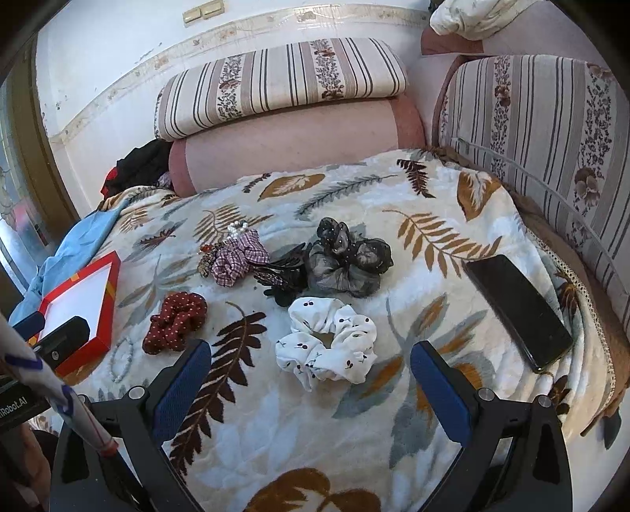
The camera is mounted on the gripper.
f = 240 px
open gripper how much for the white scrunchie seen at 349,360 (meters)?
Something like 0.082 meters.
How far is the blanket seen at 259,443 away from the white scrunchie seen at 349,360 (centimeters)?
About 10.3 centimeters apart.
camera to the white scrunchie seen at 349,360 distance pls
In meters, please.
Roughly 0.162 meters.
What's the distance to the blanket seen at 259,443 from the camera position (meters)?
I'd say 0.157 meters.
